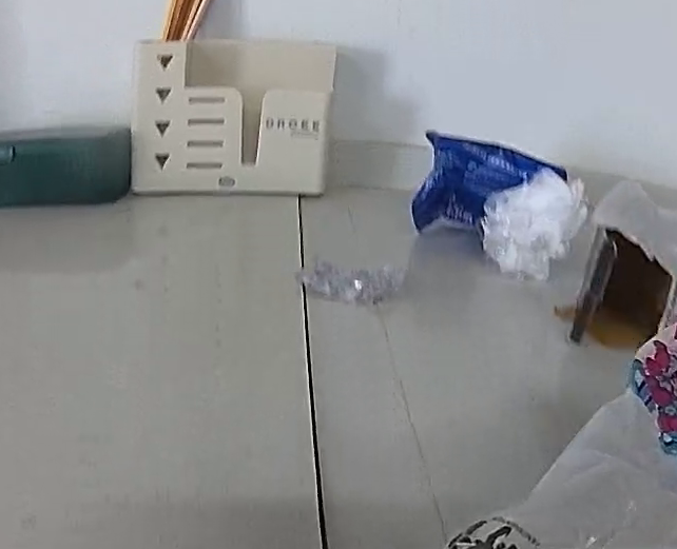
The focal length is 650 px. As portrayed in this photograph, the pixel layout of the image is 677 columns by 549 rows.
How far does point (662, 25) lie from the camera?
73.5cm

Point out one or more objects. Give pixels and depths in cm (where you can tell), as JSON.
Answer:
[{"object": "clear wrapper", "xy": [618, 495]}, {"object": "counter", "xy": [28, 391], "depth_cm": 32.3}, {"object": "blue bag", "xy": [472, 178], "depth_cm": 57.8}]

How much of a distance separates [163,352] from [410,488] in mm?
174

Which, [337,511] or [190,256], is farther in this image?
[190,256]

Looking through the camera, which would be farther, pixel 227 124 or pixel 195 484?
pixel 227 124

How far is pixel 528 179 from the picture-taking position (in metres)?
0.585

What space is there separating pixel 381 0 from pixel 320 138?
19.4 cm

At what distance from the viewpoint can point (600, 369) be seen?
1.275 ft

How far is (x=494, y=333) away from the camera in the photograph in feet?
1.388

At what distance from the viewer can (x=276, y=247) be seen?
0.547 meters

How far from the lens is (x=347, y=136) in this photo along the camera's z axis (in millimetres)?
774

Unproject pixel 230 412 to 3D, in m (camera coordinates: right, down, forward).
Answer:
(-0.054, 0.067, 0.315)

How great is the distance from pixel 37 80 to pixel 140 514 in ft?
2.126

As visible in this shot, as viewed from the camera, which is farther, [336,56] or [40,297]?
[336,56]

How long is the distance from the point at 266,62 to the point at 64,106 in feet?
0.833

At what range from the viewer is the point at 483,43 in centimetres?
74.1

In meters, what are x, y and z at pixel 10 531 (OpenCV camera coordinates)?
(-0.137, 0.096, 0.226)

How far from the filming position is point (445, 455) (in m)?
0.292
